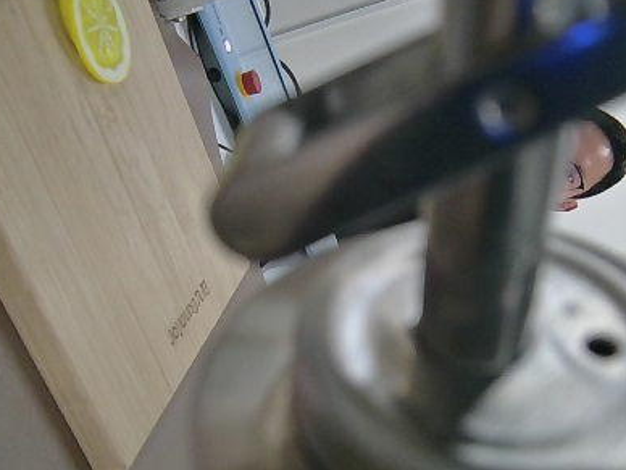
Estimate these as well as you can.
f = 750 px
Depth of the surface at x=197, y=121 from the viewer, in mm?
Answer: 549 mm
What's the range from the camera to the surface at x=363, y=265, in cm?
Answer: 12.5 cm
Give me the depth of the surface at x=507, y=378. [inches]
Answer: 4.2 in
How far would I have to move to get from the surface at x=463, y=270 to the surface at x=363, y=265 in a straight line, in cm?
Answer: 2.8 cm
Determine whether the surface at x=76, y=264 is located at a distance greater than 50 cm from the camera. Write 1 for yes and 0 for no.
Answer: 0
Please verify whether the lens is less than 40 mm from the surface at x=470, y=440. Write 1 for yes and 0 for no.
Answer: 0
